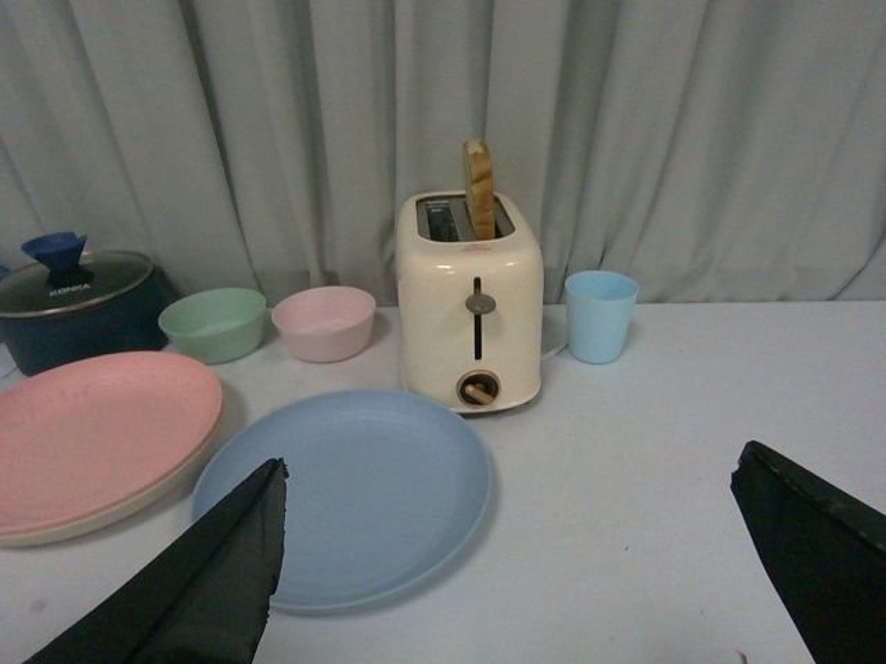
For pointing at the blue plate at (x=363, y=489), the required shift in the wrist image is down.
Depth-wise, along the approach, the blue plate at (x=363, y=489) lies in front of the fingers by 0.248 m.
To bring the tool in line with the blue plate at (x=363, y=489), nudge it left.
